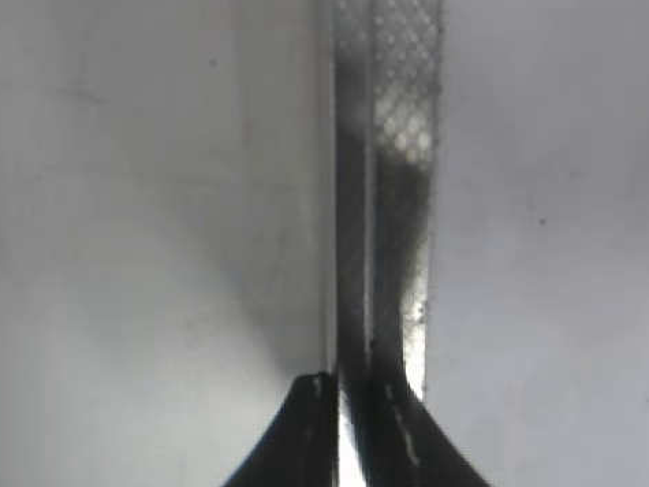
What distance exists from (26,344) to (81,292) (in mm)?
13

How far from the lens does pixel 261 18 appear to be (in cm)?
9.9

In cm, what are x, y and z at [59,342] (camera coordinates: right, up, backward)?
(-4.3, -1.6, -11.1)

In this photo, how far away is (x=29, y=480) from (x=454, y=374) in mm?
78

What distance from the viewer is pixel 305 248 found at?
0.112 meters

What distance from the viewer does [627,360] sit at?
0.127 metres

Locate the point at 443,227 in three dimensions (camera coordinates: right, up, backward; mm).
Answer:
(20, 3, -113)

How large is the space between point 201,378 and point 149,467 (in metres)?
0.020

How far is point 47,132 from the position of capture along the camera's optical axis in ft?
0.328

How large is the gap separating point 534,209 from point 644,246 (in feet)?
0.072

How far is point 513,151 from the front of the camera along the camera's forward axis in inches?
4.33

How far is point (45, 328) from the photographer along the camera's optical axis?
110 mm

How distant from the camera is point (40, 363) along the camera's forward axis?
4.40 inches

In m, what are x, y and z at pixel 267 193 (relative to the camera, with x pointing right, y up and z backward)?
(-0.009, 0.008, -0.108)

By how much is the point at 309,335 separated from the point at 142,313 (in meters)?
0.029

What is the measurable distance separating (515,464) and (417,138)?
6.8cm

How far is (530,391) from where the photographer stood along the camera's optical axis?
0.415 feet

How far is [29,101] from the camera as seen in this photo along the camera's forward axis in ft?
0.320
